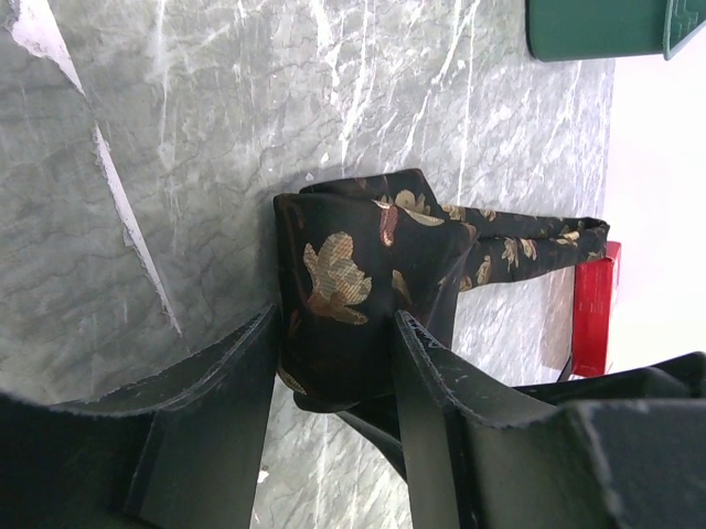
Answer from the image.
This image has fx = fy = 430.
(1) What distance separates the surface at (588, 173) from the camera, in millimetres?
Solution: About 497mm.
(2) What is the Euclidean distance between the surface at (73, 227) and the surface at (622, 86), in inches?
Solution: About 25.6in.
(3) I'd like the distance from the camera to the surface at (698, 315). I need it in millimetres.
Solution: About 626mm.
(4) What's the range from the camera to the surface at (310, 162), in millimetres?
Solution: About 166mm.
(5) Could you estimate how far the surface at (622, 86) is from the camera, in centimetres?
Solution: About 55.2cm.
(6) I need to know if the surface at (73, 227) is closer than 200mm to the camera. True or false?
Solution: True.
